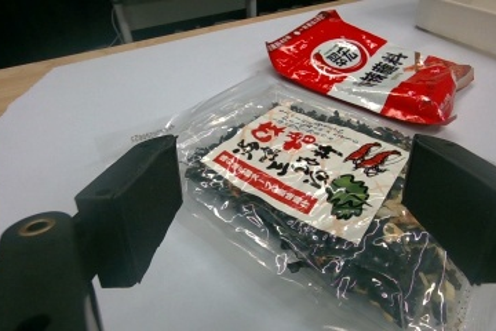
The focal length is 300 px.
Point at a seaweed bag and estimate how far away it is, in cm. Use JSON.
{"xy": [292, 168], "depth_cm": 20.6}
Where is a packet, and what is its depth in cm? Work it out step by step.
Pixel: (334, 58)
Opposite edges: (285, 35), (452, 103)
Apparent span = √((452 - 285)² + (103 - 35)²) = 180 px
Actual span ≈ 20.9 cm
Distance from the camera = focal length × actual span / apparent span = 300 × 20.9 / 180 = 34.8 cm
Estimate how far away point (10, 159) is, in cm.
23.7
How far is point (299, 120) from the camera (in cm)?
25.6
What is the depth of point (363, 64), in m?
0.357
